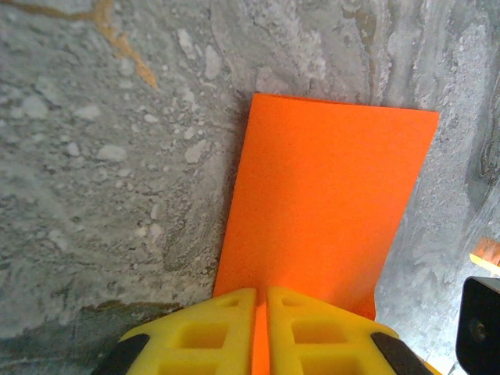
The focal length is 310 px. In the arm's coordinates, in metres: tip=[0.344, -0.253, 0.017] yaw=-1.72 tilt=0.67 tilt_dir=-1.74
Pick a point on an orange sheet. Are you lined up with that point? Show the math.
Orange sheet: at (329, 169)
Going straight down, the gripper lands at: (255, 300)
Error right in the picture ≈ 0.025 m
Error up in the picture ≈ 0.038 m
Picture right, in the arm's axes = (cos(yaw), sin(yaw)) = (cos(-1.72), sin(-1.72)) = (-0.149, -0.989)
Picture up, in the arm's axes = (-sin(yaw), cos(yaw)) = (0.989, -0.149)
Move = error right × picture right + error up × picture up = 0.025 × (-0.149, -0.989) + 0.038 × (0.989, -0.149) = (0.034, -0.030) m
New position = tip + move = (0.344, -0.253) + (0.034, -0.030) = (0.378, -0.283) m
Distance to move = √(0.034² + (-0.030)²) = 0.045 m
Lined up (within 0.02 m)? 0.045 ≥ 0.02, so no
